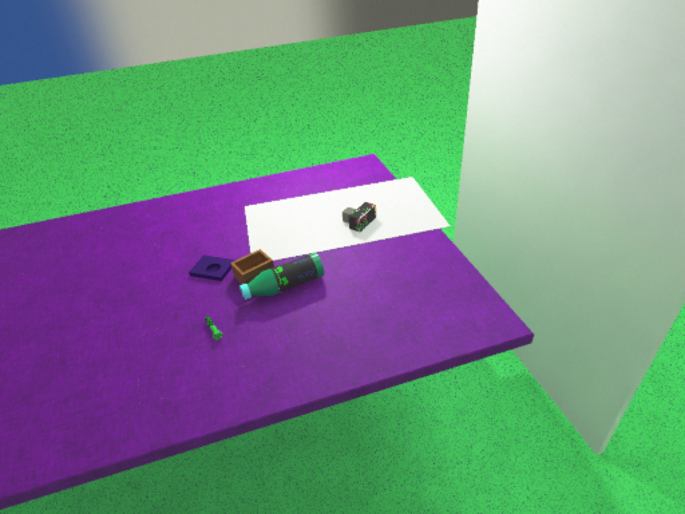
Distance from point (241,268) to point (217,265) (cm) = 7.0
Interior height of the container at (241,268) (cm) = 3.1
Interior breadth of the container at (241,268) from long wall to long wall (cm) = 4.2
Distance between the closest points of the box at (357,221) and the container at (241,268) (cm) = 22.2
